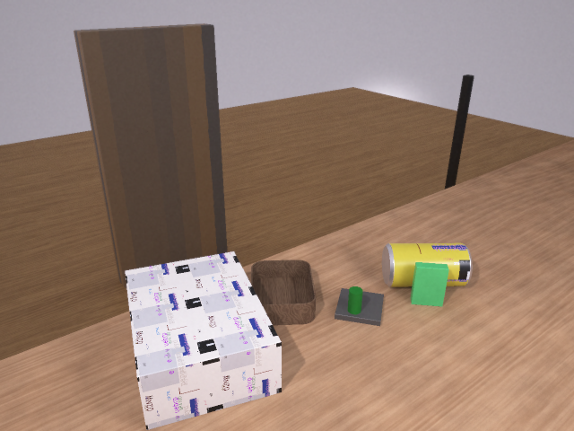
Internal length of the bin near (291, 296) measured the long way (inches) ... 4.3
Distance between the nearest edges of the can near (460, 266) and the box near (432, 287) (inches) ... 0.3
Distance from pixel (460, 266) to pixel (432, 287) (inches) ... 2.3
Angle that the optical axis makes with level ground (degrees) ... 26
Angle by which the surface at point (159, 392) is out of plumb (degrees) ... 0
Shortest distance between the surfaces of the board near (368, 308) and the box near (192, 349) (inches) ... 4.5
